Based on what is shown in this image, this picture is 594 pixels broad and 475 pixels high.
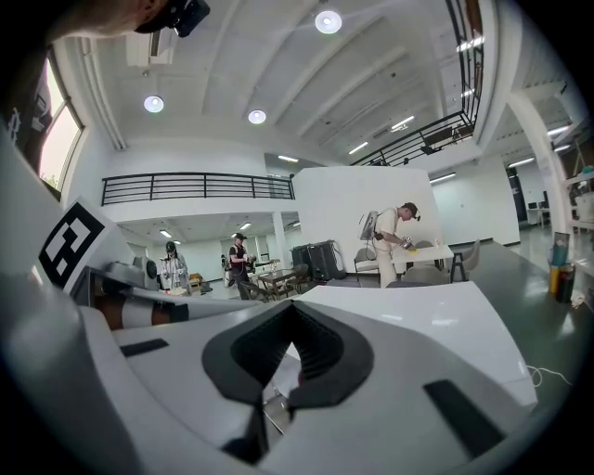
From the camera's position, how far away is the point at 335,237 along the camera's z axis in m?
3.579

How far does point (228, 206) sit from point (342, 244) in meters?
3.308

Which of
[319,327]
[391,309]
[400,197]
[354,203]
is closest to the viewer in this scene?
[319,327]

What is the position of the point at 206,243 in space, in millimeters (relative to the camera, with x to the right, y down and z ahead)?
(-4004, 368, 5675)

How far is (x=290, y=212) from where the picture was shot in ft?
16.287

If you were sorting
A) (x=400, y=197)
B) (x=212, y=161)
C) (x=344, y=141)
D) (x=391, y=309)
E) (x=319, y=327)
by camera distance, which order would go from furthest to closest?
(x=344, y=141)
(x=212, y=161)
(x=400, y=197)
(x=391, y=309)
(x=319, y=327)

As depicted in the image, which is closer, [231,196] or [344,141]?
[231,196]

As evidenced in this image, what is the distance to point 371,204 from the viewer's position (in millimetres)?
2784

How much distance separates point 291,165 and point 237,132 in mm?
2468

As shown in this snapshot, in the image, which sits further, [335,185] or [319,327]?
[335,185]

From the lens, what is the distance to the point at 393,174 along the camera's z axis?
239.5 centimetres

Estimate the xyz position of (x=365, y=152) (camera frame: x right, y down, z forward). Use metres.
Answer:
(3.029, -3.623, 5.259)

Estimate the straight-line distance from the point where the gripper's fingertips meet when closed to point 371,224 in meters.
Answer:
1.985

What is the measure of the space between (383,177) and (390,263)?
1905 mm

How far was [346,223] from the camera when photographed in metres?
3.298

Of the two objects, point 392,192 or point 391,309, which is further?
point 392,192

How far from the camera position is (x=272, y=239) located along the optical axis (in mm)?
6148

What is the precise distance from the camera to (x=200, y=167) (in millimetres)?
3461

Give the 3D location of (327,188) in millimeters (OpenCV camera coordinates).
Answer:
(859, -1282, 3704)

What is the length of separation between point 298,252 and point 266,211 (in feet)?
5.505

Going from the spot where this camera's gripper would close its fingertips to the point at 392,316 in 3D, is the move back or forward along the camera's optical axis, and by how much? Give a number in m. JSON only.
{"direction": "forward", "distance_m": 0.099}

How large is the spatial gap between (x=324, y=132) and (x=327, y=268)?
18.122 feet

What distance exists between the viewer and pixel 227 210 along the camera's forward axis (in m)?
3.791

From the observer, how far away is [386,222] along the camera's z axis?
1.591 m

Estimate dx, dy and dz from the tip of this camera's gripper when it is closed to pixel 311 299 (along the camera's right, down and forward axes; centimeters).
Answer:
(5.0, 12.6, 26.5)

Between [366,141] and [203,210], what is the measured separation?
6.735 m

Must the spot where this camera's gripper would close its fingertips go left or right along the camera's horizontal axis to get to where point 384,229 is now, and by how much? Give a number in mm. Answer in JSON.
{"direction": "right", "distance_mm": 1120}
